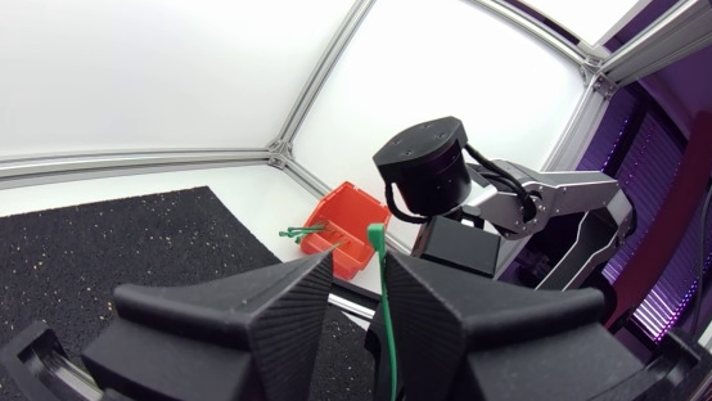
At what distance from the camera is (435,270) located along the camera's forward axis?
73 millimetres

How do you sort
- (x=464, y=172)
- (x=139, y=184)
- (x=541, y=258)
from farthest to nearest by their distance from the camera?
(x=541, y=258), (x=139, y=184), (x=464, y=172)

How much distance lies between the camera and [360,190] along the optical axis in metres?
0.74

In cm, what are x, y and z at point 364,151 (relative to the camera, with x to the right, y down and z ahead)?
(2.4, -14.5, 84.5)

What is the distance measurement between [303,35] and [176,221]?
57.7cm

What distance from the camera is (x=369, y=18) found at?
76.9 cm

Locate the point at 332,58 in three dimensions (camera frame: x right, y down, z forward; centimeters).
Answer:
(-7.3, -42.9, 80.7)

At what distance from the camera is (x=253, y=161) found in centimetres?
83.3

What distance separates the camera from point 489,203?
0.21 m

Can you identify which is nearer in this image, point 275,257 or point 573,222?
point 275,257

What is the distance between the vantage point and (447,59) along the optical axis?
0.71 m

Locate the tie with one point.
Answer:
[383,316]

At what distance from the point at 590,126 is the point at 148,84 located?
1.03 metres

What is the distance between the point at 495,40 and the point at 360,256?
0.68m

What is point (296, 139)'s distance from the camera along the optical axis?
92.1 centimetres

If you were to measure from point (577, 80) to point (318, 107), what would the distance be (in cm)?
79.3

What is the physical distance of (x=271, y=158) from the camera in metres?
0.89

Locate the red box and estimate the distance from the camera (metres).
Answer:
(343, 220), 0.762 metres

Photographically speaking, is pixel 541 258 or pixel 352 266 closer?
pixel 352 266
